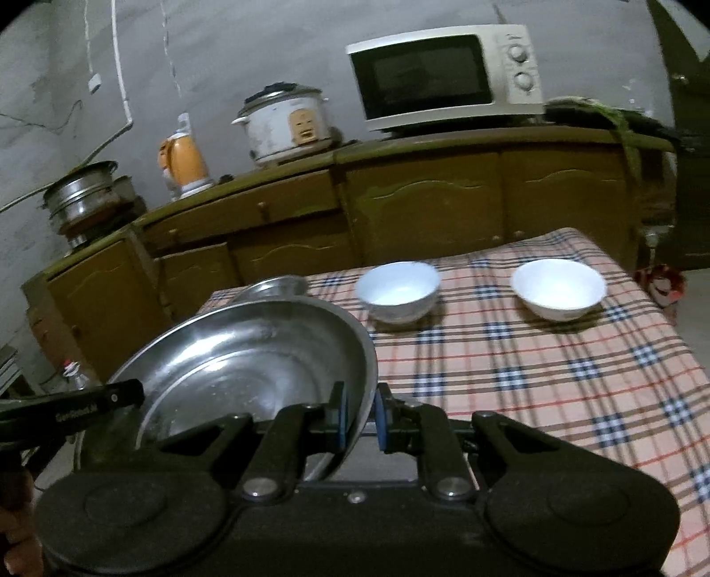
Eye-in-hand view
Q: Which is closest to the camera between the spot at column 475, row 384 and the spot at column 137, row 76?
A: spot at column 475, row 384
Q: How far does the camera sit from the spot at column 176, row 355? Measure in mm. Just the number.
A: 217
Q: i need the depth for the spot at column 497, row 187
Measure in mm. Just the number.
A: 663
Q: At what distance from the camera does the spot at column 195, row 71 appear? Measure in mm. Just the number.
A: 1024
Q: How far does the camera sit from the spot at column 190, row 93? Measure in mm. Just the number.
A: 1087
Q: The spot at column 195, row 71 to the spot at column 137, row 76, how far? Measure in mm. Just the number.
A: 406
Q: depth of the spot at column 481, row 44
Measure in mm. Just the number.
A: 538
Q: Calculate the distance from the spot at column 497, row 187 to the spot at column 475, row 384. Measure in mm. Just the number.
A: 505
